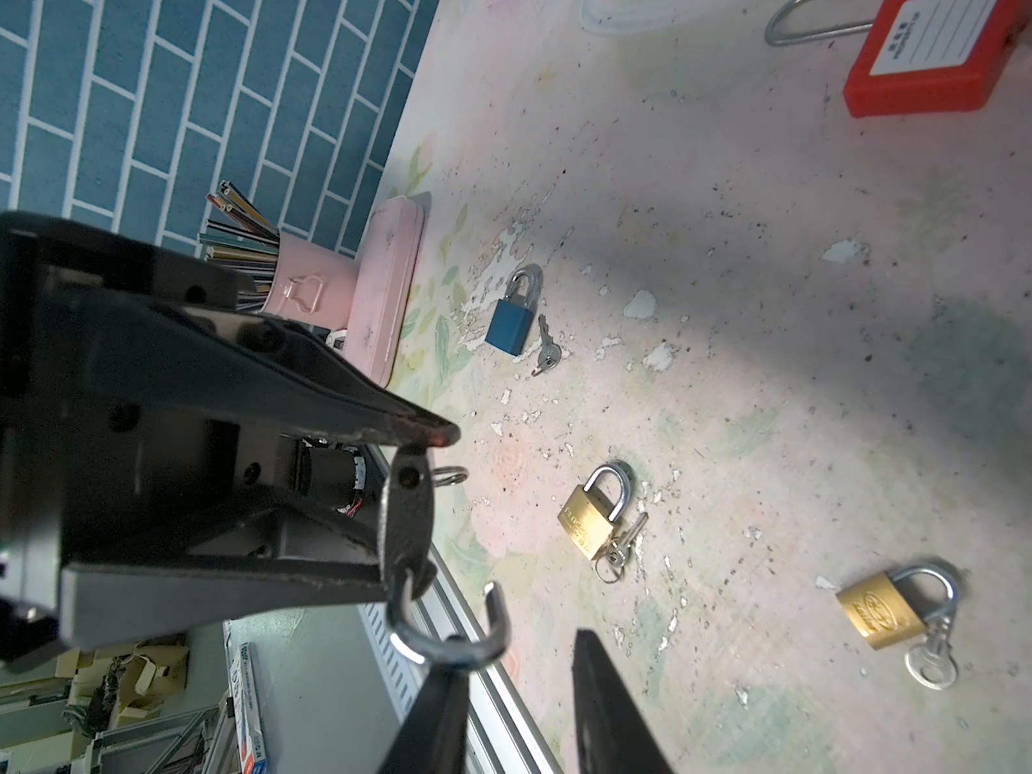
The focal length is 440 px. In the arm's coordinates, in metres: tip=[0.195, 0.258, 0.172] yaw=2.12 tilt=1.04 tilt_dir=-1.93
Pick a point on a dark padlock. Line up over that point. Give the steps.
Dark padlock: pixel (404, 529)
Going straight down, the gripper lands at: (761, 592)
Offset right in the image ≈ -0.020 m
Offset up in the image ≈ 0.024 m
Image right, in the arm's axes = (cos(yaw), sin(yaw)) = (cos(2.12), sin(2.12)) = (-0.522, 0.853)
Image up, in the arm's axes = (-sin(yaw), cos(yaw)) = (-0.853, -0.522)
Move = offset right · image right + offset up · image up = -0.020 · (-0.522, 0.853) + 0.024 · (-0.853, -0.522) = (-0.010, -0.030) m
Target = tip + move = (0.195, 0.258) + (-0.010, -0.030) = (0.185, 0.228) m
Length of the move = √((-0.010)² + (-0.030)²) = 0.032 m
Lined up before moving (within 0.02 m)? 0.032 ≥ 0.02, so no
